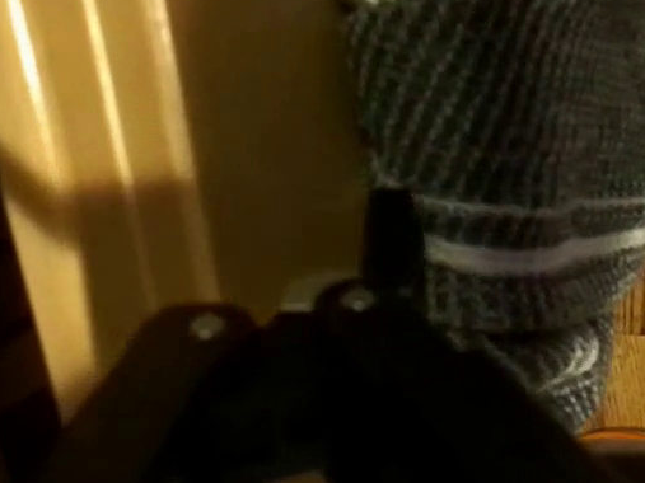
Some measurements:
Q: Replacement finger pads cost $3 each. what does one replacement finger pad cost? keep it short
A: $3 each
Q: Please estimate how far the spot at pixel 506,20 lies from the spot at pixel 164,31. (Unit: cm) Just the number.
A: 6.6
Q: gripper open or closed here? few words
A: Can't tell, too dark
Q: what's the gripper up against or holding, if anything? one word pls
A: Fabric
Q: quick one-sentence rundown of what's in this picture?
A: A dark gripper in dim light beside grey ribbed knit material with white stripes, with a shiny tan ridged surface on the left and a bit of wood grain at the lower right.
